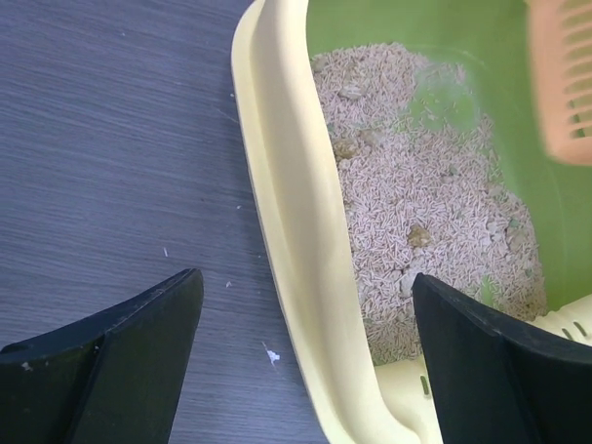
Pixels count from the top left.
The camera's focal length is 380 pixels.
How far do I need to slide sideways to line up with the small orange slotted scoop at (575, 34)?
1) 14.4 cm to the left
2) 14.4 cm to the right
2) 14.4 cm to the right
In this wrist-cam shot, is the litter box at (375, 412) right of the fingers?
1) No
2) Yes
2) Yes
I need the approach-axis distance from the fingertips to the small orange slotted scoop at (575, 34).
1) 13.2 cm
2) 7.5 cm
1) 13.2 cm
